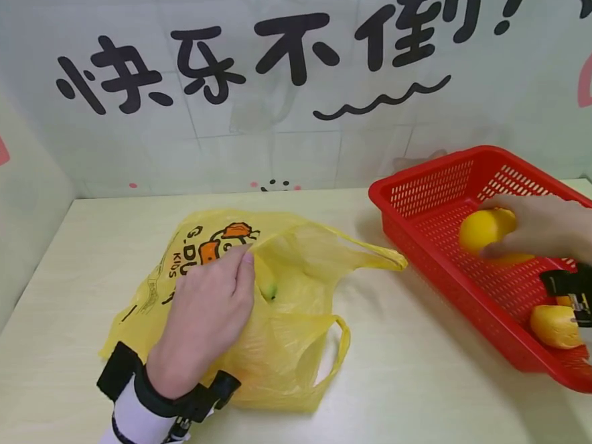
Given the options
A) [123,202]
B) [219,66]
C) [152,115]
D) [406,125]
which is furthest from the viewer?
[123,202]

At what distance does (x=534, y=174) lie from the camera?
546 mm

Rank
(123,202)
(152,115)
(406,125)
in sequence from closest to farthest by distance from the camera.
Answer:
(152,115)
(406,125)
(123,202)

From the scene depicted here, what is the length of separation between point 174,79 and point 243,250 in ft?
1.018

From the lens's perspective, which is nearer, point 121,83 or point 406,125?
point 121,83

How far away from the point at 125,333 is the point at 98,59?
0.399 metres

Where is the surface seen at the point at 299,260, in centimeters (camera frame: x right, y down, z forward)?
(0.4, 6.7, 51.9)

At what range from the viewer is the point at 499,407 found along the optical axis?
411mm

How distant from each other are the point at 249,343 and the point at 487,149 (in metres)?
0.501

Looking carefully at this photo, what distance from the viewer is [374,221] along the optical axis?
594 mm

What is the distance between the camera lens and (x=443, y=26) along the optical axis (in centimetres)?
43.7

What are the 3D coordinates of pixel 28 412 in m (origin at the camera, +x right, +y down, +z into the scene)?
(-0.320, 0.253, 0.382)

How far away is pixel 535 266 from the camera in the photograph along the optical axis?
549mm

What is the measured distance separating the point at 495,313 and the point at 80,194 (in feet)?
2.340

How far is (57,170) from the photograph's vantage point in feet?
1.821

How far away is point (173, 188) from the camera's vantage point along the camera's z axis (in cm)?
63.7

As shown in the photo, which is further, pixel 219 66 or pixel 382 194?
pixel 382 194

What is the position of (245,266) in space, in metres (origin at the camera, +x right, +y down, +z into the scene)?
(-0.050, 0.047, 0.318)

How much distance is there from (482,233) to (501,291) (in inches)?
6.30

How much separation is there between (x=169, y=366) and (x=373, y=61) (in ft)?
1.520

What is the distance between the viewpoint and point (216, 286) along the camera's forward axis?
285 mm

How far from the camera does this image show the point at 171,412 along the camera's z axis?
250mm
